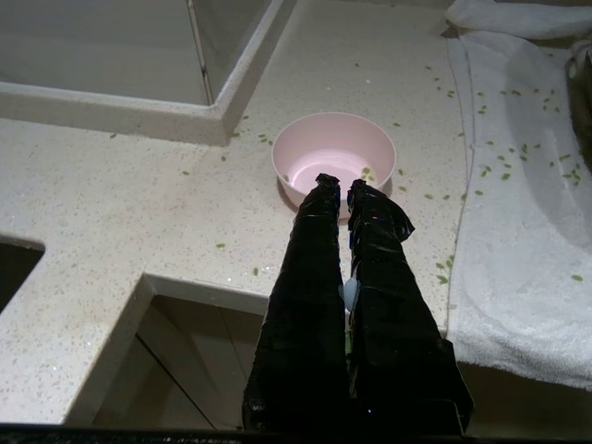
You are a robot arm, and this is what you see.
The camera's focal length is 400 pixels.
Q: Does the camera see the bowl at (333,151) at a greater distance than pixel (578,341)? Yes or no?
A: Yes.
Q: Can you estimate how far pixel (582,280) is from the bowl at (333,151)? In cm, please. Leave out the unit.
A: 27.4
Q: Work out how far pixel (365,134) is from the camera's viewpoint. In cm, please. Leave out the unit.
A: 43.1
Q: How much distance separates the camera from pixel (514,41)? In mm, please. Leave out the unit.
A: 596
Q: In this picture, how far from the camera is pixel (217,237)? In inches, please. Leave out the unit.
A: 15.2
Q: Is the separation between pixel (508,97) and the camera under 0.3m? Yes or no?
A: No.
